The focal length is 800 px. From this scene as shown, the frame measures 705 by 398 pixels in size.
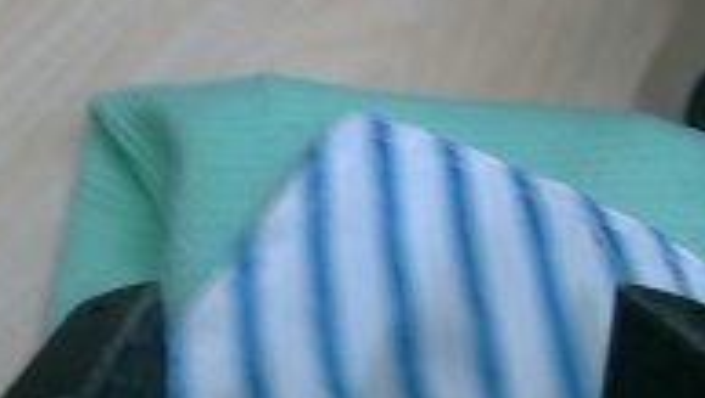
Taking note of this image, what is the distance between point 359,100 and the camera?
17.2cm

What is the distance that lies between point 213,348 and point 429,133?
62 millimetres

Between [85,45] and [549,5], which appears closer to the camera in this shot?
[85,45]

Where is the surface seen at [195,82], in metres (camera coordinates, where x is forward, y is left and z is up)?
(0.188, 0.037, 0.027)

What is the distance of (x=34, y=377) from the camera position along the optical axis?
74mm

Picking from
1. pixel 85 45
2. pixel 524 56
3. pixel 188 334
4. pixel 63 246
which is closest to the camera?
pixel 188 334

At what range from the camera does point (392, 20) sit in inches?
8.24

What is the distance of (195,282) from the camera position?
147 mm

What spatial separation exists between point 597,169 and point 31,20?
13.2cm

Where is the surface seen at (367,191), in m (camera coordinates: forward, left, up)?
(0.151, -0.003, 0.001)

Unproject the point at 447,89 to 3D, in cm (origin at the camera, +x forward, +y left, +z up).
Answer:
(20.2, -2.3, 2.7)

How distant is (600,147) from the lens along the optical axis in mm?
173

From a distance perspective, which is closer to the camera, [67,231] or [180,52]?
[67,231]

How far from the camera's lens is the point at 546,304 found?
5.56 inches

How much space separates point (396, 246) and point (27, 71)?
96 mm

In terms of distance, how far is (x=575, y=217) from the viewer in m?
0.150

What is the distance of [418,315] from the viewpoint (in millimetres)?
141

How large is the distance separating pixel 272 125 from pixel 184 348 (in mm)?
53

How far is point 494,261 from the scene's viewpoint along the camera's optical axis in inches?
5.71

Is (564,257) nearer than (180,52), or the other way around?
(564,257)

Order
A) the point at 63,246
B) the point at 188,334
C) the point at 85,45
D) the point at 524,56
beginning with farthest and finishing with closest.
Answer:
the point at 524,56 → the point at 85,45 → the point at 63,246 → the point at 188,334

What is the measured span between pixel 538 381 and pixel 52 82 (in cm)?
12.4
